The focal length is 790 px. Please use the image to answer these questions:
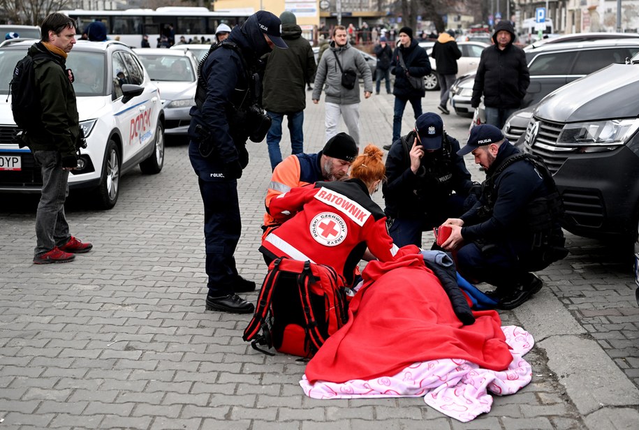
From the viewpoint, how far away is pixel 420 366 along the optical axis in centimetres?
406

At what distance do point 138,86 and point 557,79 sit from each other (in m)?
7.11

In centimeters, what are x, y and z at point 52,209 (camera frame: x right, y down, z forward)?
(-223, -4, 661)

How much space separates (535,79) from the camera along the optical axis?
1297cm

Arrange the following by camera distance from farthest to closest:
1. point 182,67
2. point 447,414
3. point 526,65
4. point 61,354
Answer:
point 182,67 > point 526,65 > point 61,354 > point 447,414

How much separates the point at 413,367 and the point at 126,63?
284 inches

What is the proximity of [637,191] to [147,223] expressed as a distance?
15.8ft

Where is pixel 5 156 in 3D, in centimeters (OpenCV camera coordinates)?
(-311, -58, 783)

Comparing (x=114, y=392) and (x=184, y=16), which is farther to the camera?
(x=184, y=16)

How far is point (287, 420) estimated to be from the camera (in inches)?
151

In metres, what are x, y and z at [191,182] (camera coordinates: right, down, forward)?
(-1.71, -0.43, 10.60)

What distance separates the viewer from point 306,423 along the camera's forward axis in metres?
3.80

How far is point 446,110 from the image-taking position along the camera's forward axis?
1853 centimetres

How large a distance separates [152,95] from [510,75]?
4811mm

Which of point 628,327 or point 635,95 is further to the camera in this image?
point 635,95

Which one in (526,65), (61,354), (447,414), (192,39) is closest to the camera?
(447,414)

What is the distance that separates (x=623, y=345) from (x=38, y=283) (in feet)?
13.9

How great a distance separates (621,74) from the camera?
6.45 metres

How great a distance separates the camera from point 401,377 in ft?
13.3

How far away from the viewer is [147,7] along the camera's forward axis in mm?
71188

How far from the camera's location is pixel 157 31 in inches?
1537

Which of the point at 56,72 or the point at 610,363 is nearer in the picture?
the point at 610,363

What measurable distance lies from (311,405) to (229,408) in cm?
41
